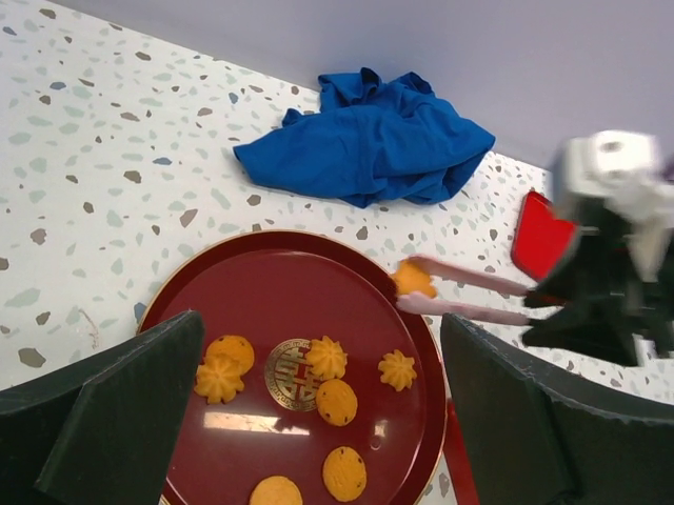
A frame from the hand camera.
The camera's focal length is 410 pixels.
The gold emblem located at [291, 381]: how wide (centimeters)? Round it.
Around 4 cm, I'd say.

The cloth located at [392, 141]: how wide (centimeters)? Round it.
Around 28 cm, I'd say.

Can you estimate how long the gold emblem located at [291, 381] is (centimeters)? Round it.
Best guess, 7 cm.

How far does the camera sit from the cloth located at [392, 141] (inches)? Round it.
About 20 in.

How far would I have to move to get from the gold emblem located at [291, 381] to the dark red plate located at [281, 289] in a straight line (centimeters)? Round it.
approx 10 cm

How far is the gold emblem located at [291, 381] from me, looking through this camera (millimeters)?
Roughly 389 mm.

